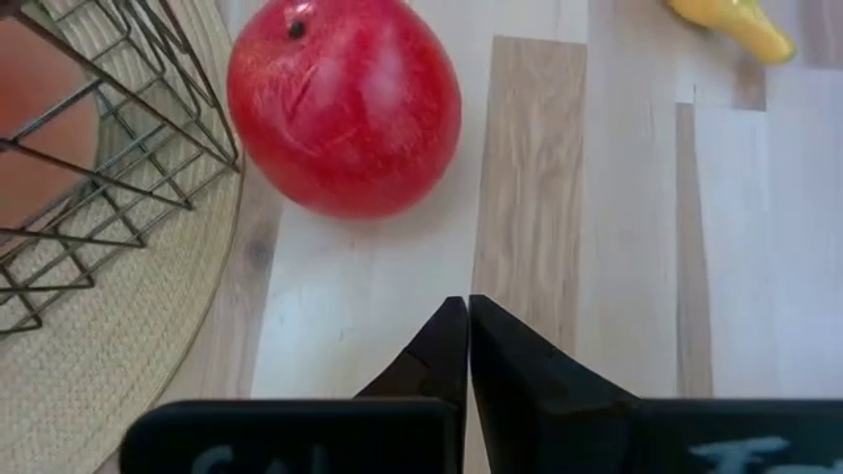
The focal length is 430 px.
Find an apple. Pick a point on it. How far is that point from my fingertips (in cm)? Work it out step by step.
Where the fingertips would meet: at (465, 315), depth ≈ 11.0 cm
Apple: at (345, 107), depth ≈ 13.0 cm
Ahead = object depth - fingertip depth = 13.0 - 11.0 = 2.0 cm
Right of the fingertips ≈ -3.5 cm
Down from the fingertips ≈ -6.0 cm
Distance = √(ahead² + right² + down²) = √(2.0² + (-3.5)² + (-6.0)²) = 7.2 cm
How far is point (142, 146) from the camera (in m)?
0.194
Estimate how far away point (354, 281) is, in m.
0.185
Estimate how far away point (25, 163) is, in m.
0.192
